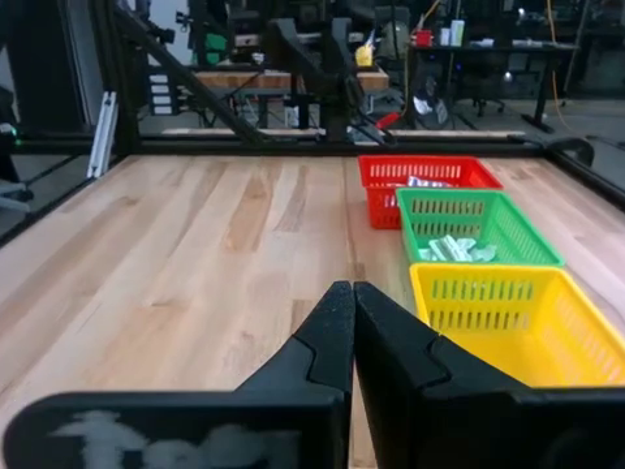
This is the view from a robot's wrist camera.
Ranking pixel (488, 84) and pixel (155, 339) by distance from the camera, which comes out farther?
A) pixel (488, 84)
B) pixel (155, 339)

A

Ranking pixel (563, 433) and pixel (430, 98) by distance from the camera, which comes out farther?
A) pixel (430, 98)
B) pixel (563, 433)

A

Ranking pixel (64, 352) and pixel (211, 271) by distance from the camera, which comes out farther?
A) pixel (64, 352)
B) pixel (211, 271)

B

Depth estimate for pixel (517, 280), please.
A) 535 millimeters
B) 303 millimeters
C) 944 millimeters
D) 1666 millimeters

B

